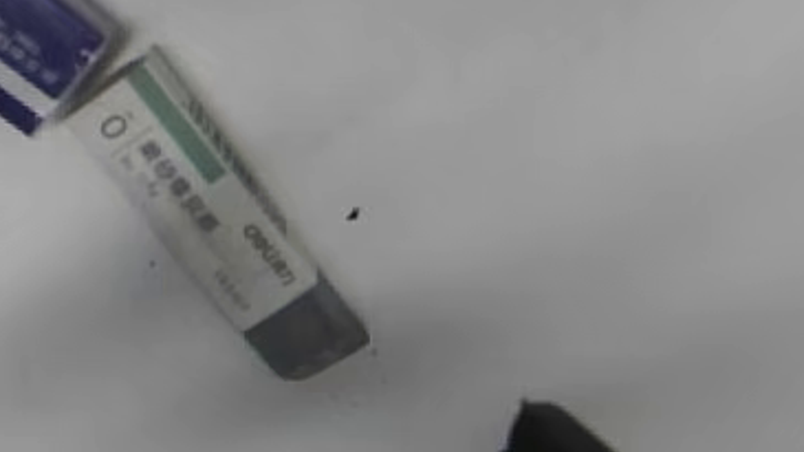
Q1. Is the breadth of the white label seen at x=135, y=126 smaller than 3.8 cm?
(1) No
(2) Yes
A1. 2

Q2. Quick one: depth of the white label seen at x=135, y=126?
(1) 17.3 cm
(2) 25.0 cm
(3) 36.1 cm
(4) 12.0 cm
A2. 1

